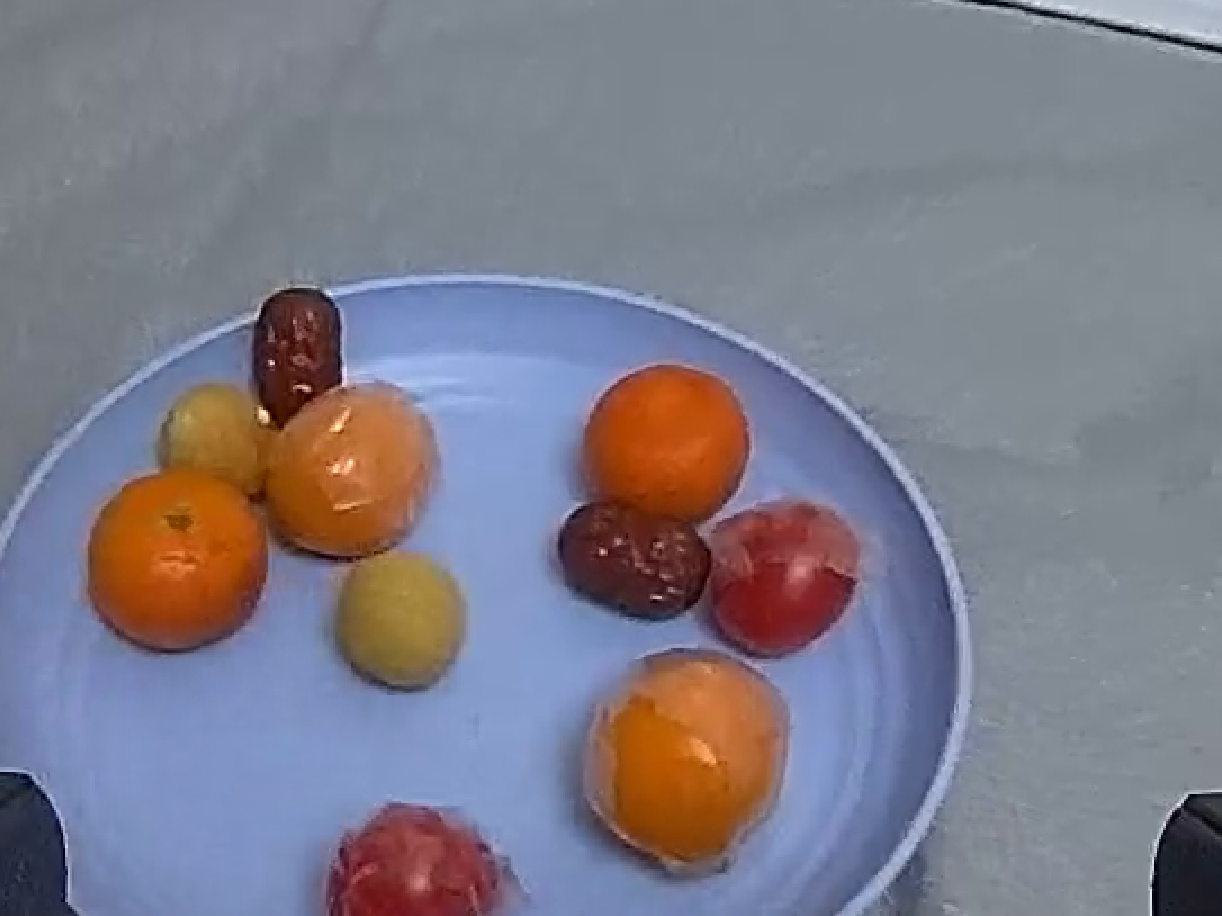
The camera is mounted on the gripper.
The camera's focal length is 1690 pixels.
What would you say the width of the red fruit at pixel (782,566) is?
[A] 5.9cm [B] 11.4cm [C] 22.1cm [D] 3.1cm
Answer: [D] 3.1cm
What distance is the round yellow fruit at pixel (394,606) from the camera at?
[A] 33.5cm [B] 59.5cm [C] 105.6cm
Answer: [A] 33.5cm
How much distance separates the camera from the date at pixel (644,566)?
[A] 125.9cm [B] 66.2cm [C] 34.8cm [D] 239.4cm
Answer: [C] 34.8cm
